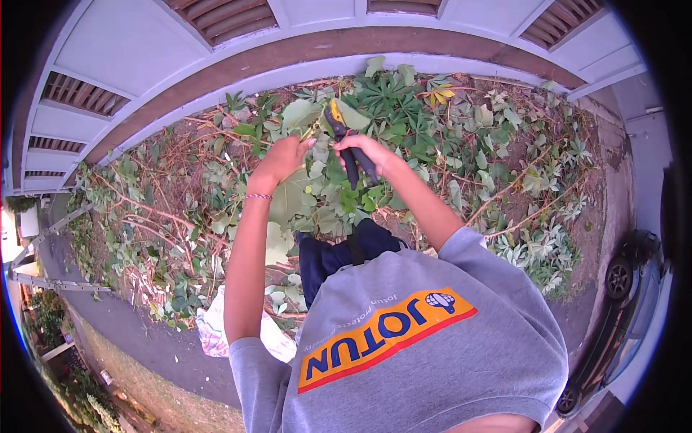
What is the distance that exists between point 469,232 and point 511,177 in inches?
58.63

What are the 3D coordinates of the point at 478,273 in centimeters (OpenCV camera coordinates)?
(21.3, 8.5, 28.8)

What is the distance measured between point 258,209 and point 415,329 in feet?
0.881

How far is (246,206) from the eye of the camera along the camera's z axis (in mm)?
326

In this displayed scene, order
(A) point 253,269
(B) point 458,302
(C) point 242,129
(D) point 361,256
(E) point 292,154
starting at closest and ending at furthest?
(B) point 458,302 < (A) point 253,269 < (E) point 292,154 < (D) point 361,256 < (C) point 242,129

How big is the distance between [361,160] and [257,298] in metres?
0.307

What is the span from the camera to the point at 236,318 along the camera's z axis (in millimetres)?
280

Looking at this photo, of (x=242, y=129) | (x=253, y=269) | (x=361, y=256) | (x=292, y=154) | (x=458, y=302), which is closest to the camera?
(x=458, y=302)

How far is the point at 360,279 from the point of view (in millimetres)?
338

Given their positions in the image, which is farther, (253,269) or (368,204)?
(368,204)

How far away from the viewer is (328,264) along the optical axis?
1.749 ft

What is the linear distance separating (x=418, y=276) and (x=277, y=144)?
1.038 ft

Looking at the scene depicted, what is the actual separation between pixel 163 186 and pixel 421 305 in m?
1.987

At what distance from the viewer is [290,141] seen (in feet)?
1.218

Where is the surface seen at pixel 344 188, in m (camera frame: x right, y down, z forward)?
(0.022, -0.175, 1.319)

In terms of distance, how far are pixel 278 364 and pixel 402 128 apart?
4.169 ft

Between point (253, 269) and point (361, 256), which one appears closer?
point (253, 269)

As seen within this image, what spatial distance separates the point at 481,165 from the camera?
1.163m

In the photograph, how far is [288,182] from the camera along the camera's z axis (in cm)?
42.4

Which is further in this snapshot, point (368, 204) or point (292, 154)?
point (368, 204)

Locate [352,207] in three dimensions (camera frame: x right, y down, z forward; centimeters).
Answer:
(7.3, -6.4, 129.6)

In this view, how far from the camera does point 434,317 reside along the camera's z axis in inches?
8.45

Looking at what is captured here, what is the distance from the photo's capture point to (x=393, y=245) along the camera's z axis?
1.547ft
